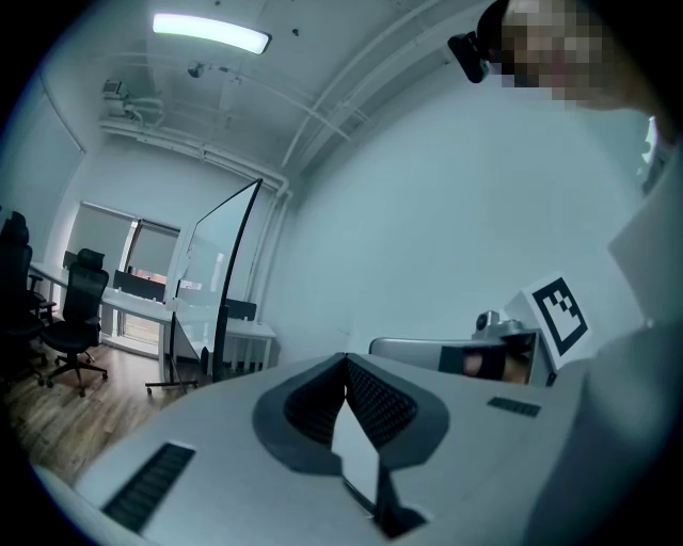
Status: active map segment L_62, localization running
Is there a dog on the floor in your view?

No, there isn't.

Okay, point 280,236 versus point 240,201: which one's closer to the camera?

point 240,201

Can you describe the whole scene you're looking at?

I'm looking through a wide-angle camera at a pale-walled office with a wood-look floor and pipes along the ceiling. On the left are black office chairs, desks and windows with blinds, with a glossy panel on a stand nearby. My gripper is in the foreground, and a person with a blurred face is at the upper right, above a box with a black-and-white square pattern.

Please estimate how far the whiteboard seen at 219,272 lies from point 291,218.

approx. 2.21 m

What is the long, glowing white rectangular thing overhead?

A ceiling light.

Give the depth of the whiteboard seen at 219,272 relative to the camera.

approx. 0.57 m

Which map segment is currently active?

L_62

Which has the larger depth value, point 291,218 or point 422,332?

point 291,218

